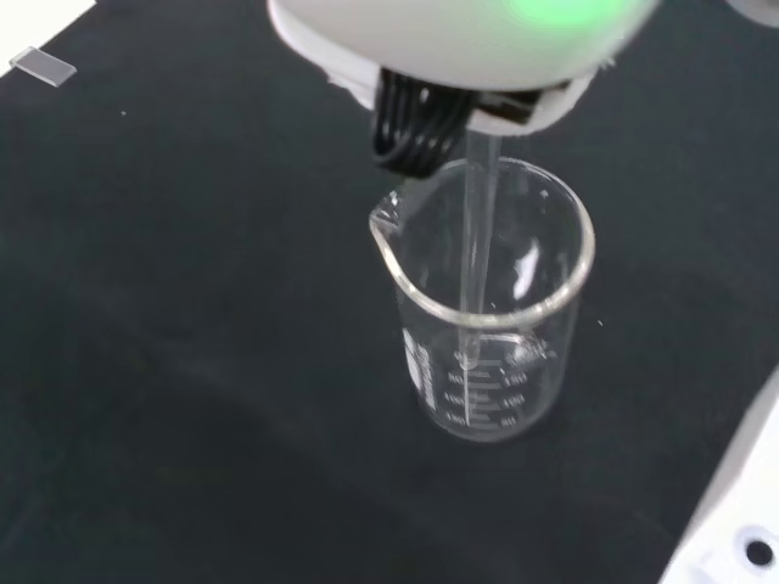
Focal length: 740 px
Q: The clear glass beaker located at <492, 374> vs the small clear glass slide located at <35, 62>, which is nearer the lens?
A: The clear glass beaker
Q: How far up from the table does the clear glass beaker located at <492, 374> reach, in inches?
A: About 3.9 inches
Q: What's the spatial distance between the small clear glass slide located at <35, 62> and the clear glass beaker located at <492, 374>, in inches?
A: About 15.3 inches
